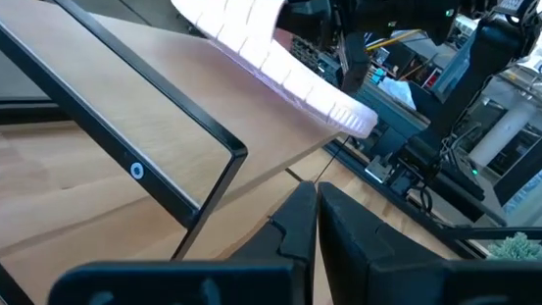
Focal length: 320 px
Hey, is the pink slide within 21 centimeters of your fingertips right now? Yes.
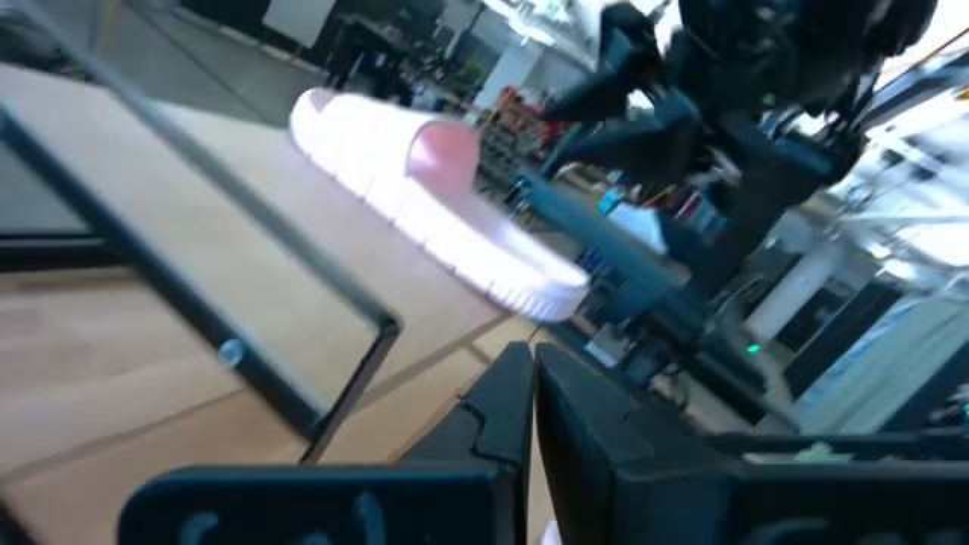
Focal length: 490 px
Hey, is the pink slide within 30 centimeters of your fingertips right now? Yes.
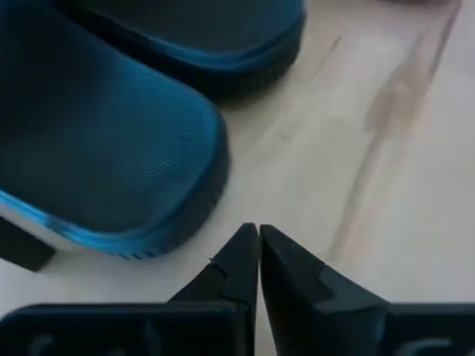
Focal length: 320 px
Hey, is the black slide seen at (221, 44) within 18 centimeters of your fingertips right now? Yes.
